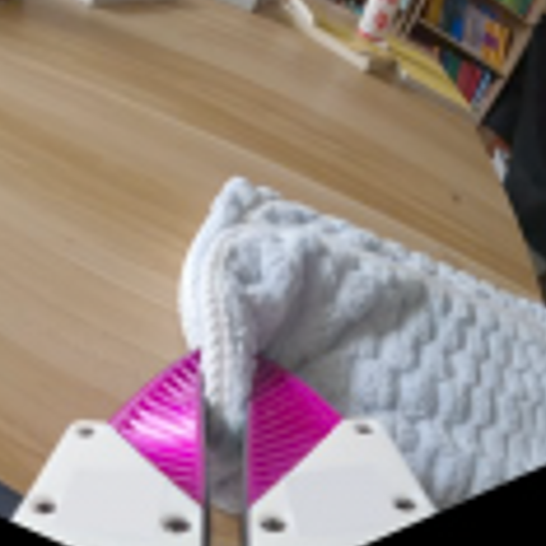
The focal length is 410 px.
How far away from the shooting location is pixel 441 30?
1686 millimetres

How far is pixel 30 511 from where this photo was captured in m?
0.077

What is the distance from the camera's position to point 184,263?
0.238 metres

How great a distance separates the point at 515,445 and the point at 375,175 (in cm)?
29.1

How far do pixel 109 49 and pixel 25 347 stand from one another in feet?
1.133

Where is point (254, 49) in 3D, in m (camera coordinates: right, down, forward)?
(-0.019, -0.304, 0.500)

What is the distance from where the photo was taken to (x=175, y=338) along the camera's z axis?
20.7cm

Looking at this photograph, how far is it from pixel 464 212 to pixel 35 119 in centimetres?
44.0

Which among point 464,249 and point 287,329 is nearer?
point 287,329

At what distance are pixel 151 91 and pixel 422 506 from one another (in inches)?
14.72

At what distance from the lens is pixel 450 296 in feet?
0.858

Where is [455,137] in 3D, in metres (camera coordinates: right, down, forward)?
(0.300, -0.201, 0.585)

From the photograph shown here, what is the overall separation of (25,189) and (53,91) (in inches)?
4.98

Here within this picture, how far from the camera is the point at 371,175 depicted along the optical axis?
390 mm

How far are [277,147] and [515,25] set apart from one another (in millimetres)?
2152

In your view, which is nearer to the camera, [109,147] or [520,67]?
[109,147]

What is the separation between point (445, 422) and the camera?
232mm

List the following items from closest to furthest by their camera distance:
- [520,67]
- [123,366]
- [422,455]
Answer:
[123,366]
[422,455]
[520,67]

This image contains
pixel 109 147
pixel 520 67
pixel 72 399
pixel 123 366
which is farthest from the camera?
pixel 520 67

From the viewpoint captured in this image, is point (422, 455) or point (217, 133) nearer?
point (422, 455)

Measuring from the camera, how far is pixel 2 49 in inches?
11.66

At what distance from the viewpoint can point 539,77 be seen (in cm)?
147.8

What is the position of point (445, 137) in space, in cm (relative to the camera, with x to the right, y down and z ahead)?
(27.1, -19.3, 56.1)
